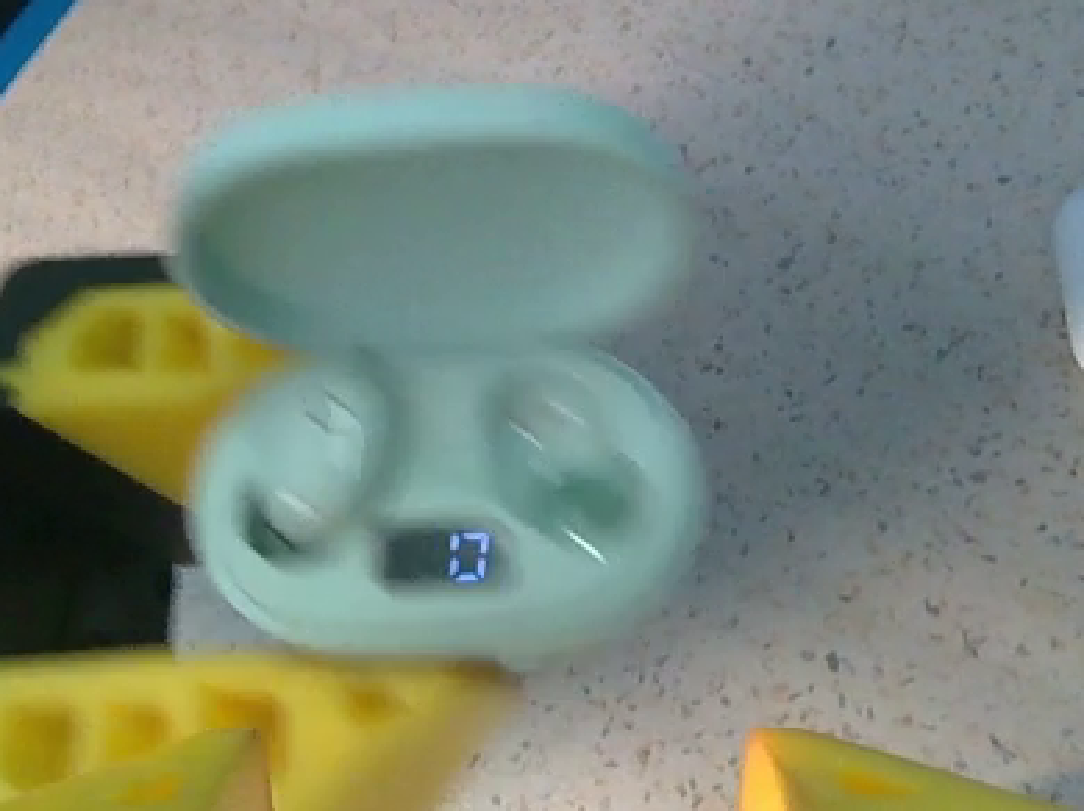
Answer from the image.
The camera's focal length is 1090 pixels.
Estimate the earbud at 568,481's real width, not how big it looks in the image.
Close to 1.4 centimetres.

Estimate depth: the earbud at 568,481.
About 12.9 centimetres from the camera.

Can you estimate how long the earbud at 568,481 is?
2.4 centimetres, roughly.

